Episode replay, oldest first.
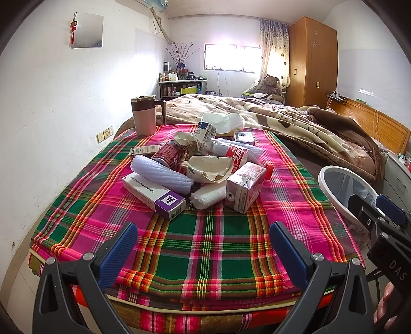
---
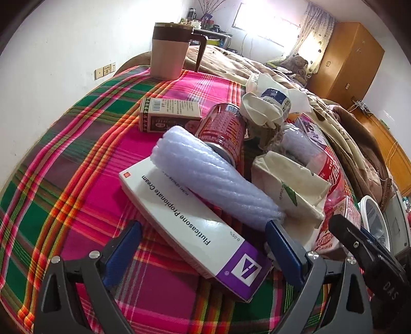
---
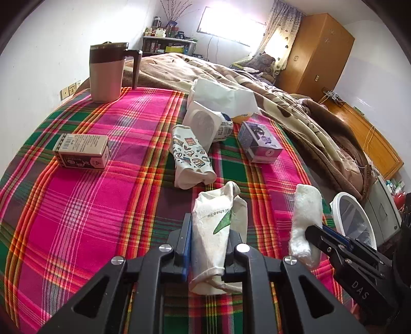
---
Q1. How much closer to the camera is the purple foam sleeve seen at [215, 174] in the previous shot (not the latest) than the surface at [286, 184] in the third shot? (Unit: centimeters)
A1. 13.3 cm

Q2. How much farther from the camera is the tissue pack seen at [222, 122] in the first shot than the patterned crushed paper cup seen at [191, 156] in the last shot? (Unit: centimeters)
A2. 29.2 cm

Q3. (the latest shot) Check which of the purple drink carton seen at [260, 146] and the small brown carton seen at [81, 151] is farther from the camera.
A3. The purple drink carton

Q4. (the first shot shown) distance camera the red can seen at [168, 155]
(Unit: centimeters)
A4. 29.0 cm

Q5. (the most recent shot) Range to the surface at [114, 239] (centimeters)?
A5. 11.9 cm

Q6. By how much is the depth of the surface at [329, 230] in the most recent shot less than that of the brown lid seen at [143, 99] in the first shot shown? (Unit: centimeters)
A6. 29.9 cm

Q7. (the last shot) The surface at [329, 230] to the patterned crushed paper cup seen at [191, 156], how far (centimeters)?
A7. 18.6 cm

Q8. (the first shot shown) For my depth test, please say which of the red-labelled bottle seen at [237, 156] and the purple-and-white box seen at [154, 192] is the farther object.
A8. The red-labelled bottle

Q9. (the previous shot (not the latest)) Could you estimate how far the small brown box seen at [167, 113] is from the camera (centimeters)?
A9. 15.7 cm

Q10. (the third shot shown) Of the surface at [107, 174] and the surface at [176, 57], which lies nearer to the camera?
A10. The surface at [107, 174]

